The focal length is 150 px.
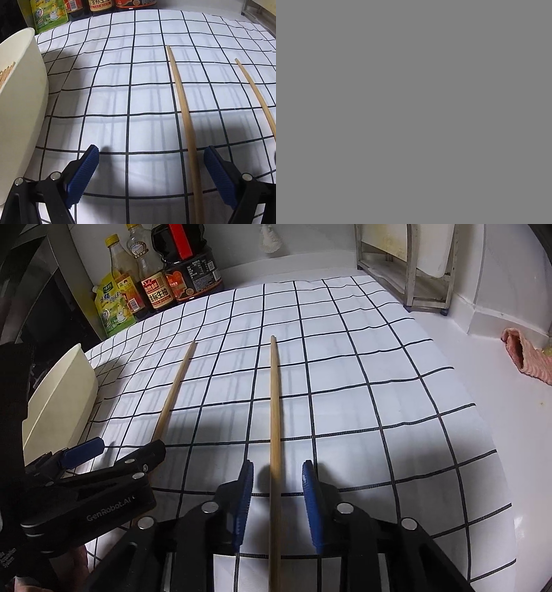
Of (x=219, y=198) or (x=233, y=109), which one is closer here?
(x=219, y=198)

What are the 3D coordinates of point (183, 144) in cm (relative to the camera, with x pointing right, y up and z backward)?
(3.9, -2.9, -11.9)

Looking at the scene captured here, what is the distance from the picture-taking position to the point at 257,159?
0.099m

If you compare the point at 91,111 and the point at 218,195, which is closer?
the point at 218,195

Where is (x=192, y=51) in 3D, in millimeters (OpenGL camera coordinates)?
(78, 89, -187)

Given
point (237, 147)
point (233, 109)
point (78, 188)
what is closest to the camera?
point (78, 188)

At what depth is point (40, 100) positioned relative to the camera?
130 mm

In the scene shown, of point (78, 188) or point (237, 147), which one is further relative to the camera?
point (237, 147)

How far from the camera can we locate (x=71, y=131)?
139 millimetres

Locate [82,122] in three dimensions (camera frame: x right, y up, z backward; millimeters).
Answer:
(-57, -12, -142)

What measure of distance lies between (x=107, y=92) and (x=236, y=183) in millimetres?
146

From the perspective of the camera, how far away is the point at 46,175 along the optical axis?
0.115m

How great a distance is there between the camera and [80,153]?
12.5 cm

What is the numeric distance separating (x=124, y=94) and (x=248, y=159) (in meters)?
0.144

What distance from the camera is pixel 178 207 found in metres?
0.093

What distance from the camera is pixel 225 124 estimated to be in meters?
0.124

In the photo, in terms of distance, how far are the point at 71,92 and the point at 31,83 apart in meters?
0.060

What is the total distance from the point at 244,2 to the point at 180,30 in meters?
0.319

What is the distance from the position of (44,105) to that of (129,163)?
0.114m

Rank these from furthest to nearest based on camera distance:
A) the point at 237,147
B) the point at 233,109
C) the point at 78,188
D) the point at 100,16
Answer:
the point at 100,16
the point at 233,109
the point at 237,147
the point at 78,188

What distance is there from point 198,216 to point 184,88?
12.8 centimetres

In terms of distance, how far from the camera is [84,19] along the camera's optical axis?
0.244 m

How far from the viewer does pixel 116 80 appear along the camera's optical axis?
0.552 ft
